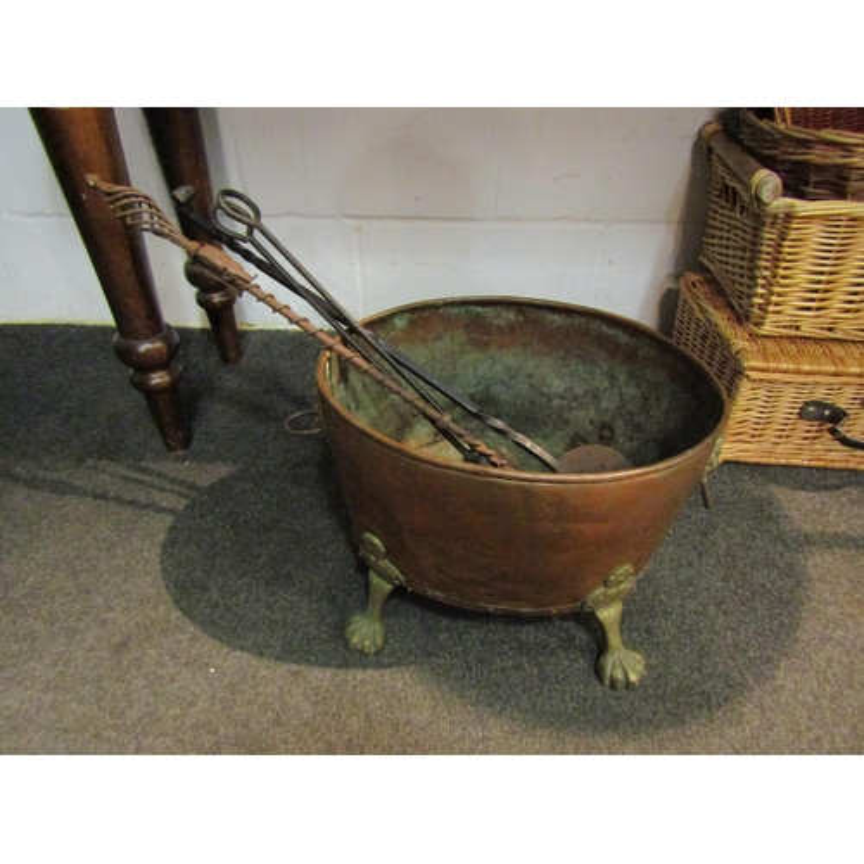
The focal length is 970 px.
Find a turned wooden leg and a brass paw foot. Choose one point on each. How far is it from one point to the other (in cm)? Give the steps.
Turned wooden leg: at (116, 256), depth ≈ 106.1 cm
Brass paw foot: at (609, 617), depth ≈ 97.3 cm
Offset across the image ≈ 64.8 cm
Depth offset = 106.1 - 97.3 = 8.8 cm
Total distance = √(offset across the image² + depth offset²) = √(64.8² + 8.8²) = 65.4 cm
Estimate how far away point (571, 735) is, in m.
0.957
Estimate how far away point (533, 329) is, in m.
1.116
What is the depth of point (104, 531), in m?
1.159
